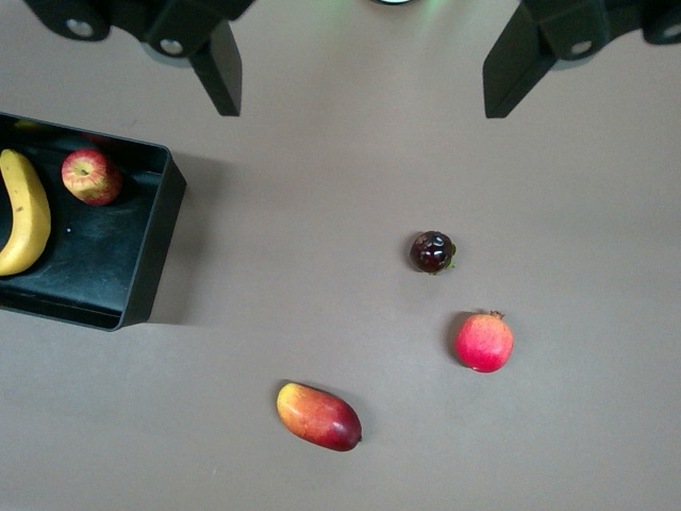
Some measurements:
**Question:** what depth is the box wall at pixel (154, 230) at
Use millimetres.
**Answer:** 543 millimetres.

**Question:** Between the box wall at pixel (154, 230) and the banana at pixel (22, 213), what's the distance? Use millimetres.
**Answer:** About 193 millimetres, straight-line.

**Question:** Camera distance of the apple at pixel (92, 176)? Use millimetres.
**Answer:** I'd estimate 554 millimetres.

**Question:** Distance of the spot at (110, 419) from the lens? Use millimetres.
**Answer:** The depth is 565 millimetres.

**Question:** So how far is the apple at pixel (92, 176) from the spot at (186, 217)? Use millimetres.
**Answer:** Estimated: 134 millimetres.

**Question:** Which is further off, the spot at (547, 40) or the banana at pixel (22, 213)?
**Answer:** The banana at pixel (22, 213) lies farther out.

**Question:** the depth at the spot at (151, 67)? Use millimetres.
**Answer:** The spot at (151, 67) sits about 659 millimetres away.

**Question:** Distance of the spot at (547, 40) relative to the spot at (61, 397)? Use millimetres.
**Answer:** Best guess: 687 millimetres.

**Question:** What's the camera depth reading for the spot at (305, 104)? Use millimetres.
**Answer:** It's about 659 millimetres away.

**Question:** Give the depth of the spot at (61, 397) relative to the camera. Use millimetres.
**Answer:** Around 568 millimetres.

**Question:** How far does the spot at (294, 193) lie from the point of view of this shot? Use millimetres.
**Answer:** 634 millimetres or so.

